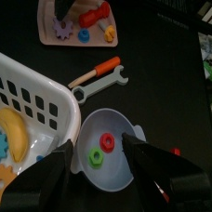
Q1. How much distance separates the camera from the plate near 112,172? Answer in a sentence.
A1. Relative to the camera, the plate near 112,172 sits at a depth of 30.2 cm.

Q2. How wide is the red nut near 107,141, so I know how far to open the claw? Tell me briefly.
A2. The red nut near 107,141 measures 3.0 cm across.

Q3. How far apart, point to point, are the red nut near 107,141 and the green nut near 96,157? Answer in a sentence.
A3. Taking depth into account, the red nut near 107,141 and the green nut near 96,157 are 3.7 cm apart.

